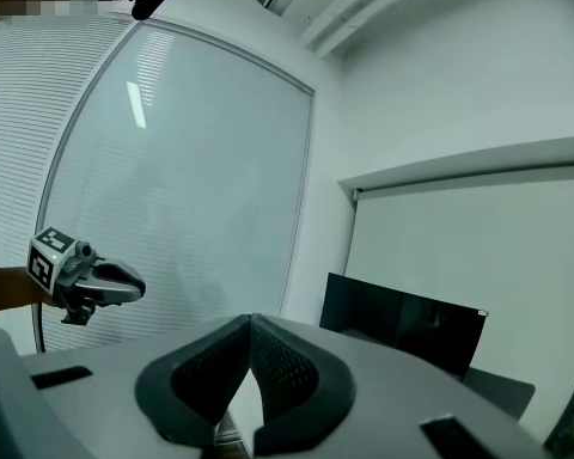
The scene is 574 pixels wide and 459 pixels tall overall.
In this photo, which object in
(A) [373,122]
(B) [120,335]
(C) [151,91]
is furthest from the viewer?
(A) [373,122]

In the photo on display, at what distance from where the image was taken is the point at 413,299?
0.52m

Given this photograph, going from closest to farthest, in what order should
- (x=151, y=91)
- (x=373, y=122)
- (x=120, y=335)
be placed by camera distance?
(x=120, y=335) < (x=151, y=91) < (x=373, y=122)

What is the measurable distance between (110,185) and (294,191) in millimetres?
837

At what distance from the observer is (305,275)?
98.9 centimetres

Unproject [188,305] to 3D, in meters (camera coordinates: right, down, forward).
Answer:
(-0.398, 0.319, 0.642)

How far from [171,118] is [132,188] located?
34.0cm

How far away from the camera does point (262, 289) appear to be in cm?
84.2

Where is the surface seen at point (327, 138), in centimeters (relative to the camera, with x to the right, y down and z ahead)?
(26.7, -57.8, 109.4)

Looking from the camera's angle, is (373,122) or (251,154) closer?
(251,154)

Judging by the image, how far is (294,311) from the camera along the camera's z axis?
37.52 inches

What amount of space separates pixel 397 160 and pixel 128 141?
1214mm

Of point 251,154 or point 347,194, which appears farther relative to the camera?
point 347,194

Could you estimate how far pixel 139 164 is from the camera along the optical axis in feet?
1.74

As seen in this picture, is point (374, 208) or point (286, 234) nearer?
point (286, 234)

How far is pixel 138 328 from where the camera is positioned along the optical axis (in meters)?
0.52

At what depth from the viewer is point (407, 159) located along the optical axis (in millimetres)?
795

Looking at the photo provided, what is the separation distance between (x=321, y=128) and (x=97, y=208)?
1236mm

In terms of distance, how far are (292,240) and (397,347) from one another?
64.6 centimetres

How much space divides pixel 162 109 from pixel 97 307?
86.1 centimetres

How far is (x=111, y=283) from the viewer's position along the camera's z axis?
0.19m

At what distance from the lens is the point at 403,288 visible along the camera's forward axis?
0.83m

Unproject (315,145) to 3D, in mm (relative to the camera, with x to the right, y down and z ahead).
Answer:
(176, -497, 1031)
